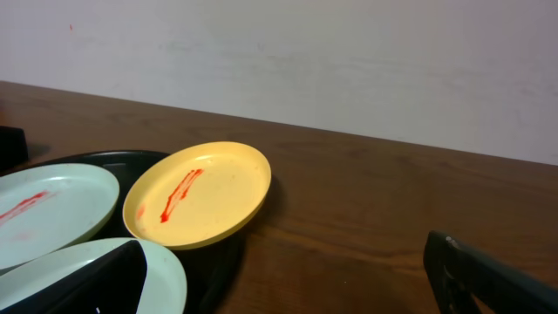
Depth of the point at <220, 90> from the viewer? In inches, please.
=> 25.1 inches
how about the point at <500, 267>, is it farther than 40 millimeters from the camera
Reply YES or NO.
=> YES
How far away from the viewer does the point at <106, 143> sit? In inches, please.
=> 20.5 inches
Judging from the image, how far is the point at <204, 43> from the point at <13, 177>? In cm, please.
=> 40.0 centimeters
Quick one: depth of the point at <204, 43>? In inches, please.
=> 23.5 inches
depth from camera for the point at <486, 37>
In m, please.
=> 0.470 meters
